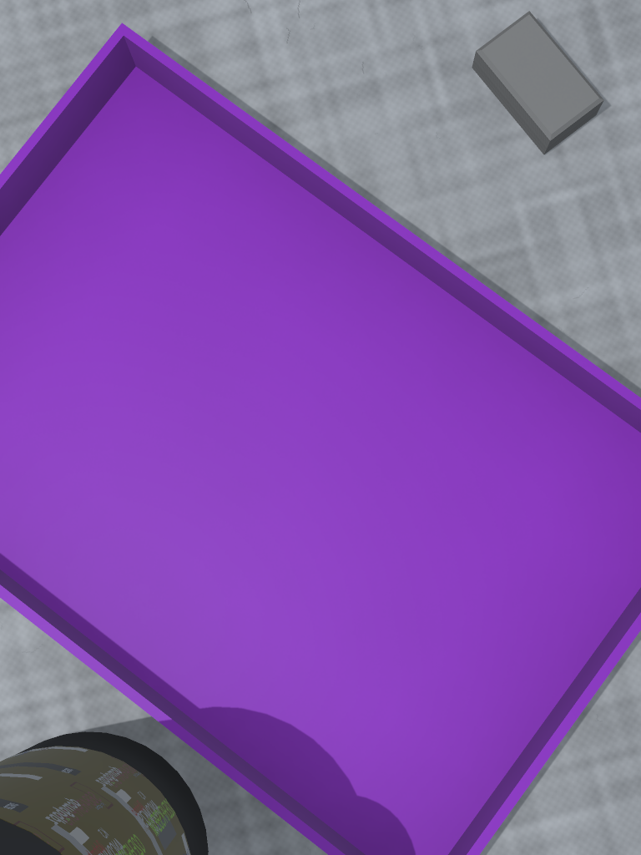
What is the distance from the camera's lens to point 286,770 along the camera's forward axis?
0.405m

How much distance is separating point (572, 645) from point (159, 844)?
0.148 m

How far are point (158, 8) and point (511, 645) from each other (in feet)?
0.794

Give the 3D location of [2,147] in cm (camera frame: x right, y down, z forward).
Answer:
(-10.7, -9.4, 43.6)

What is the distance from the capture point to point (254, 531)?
1.361ft

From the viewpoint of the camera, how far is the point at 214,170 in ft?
1.411

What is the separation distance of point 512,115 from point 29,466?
0.196 metres

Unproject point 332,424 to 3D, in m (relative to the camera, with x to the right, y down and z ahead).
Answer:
(0.004, -0.001, 0.419)

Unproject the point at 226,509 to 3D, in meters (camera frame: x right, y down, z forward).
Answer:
(-0.030, 0.026, 0.416)

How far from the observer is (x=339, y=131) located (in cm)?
43.4

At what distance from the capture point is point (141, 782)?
36.0 centimetres

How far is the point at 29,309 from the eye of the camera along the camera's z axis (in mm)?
426

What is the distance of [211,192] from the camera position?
1.408 feet

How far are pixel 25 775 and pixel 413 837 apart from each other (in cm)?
14.0

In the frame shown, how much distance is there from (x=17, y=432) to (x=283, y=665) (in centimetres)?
11.4

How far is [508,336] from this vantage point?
0.420 meters

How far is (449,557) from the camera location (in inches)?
16.24

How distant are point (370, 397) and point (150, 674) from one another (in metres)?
0.112
